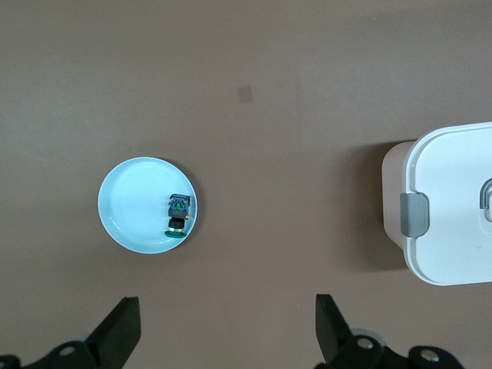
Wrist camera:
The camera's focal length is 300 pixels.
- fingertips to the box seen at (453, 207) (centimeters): 30.8 right, 1.1 up and 26.8 forward
